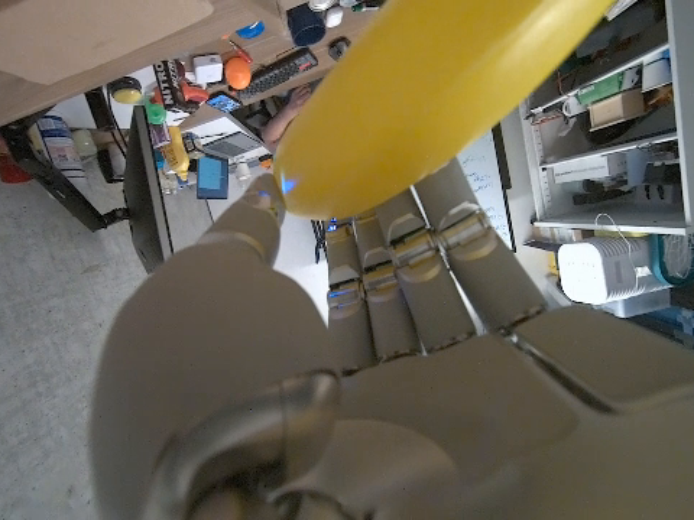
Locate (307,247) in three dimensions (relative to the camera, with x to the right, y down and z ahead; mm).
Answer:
(-301, -78, 2330)

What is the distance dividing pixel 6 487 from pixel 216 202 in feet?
5.948

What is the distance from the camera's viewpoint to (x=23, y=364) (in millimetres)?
821

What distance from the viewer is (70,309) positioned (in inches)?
39.63

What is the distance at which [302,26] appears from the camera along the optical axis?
73.6 centimetres

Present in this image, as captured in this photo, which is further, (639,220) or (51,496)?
(639,220)

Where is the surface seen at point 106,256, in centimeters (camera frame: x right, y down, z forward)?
(-97.8, -1.2, 122.8)

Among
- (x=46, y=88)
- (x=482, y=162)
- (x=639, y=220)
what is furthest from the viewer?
(x=482, y=162)

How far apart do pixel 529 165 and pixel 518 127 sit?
25.8cm

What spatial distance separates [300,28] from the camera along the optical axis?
73.8 cm

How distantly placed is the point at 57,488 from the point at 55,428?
150mm

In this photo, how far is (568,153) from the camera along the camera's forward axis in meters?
2.126

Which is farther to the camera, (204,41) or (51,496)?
(51,496)

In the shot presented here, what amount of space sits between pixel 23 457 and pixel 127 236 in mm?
858

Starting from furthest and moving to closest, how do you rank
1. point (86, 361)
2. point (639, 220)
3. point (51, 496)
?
1. point (639, 220)
2. point (86, 361)
3. point (51, 496)

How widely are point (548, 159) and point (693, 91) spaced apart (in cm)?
88.4

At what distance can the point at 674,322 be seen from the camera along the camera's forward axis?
2.015 meters

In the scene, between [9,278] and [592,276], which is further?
[592,276]

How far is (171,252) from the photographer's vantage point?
2.550 ft

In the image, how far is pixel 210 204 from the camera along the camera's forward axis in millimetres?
2269

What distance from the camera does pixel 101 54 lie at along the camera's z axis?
0.312 meters

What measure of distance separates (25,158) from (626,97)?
2.193 m

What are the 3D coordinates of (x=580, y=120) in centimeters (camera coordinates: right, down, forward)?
(133.9, -73.6, 200.0)
